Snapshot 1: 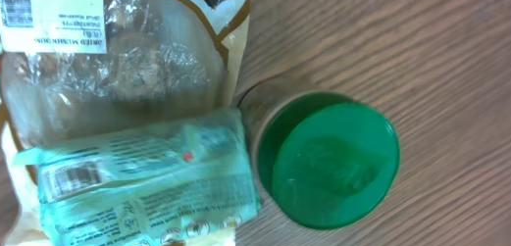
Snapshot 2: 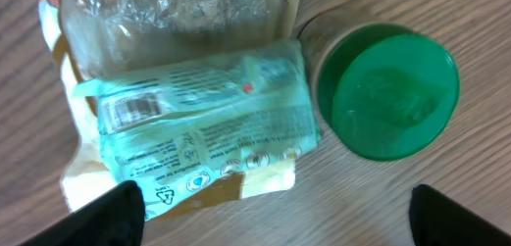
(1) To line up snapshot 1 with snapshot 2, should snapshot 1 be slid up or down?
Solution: up
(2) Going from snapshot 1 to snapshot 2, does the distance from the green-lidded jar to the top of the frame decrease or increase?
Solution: decrease
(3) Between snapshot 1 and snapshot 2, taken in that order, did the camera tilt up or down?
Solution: down
